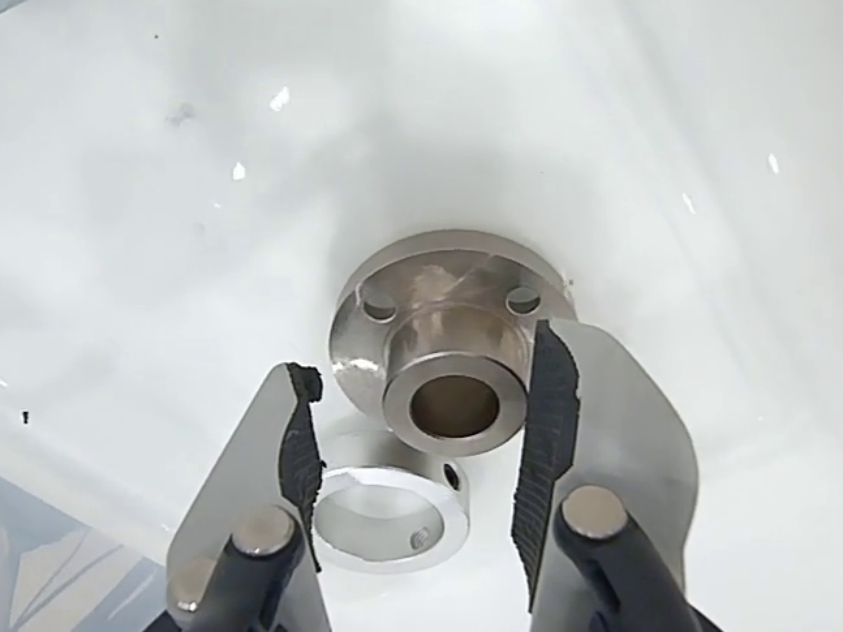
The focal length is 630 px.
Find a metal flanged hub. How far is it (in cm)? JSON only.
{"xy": [431, 331], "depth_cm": 12.1}
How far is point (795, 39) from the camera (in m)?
0.102
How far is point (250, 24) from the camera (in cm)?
10.3
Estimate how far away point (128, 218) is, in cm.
12.7
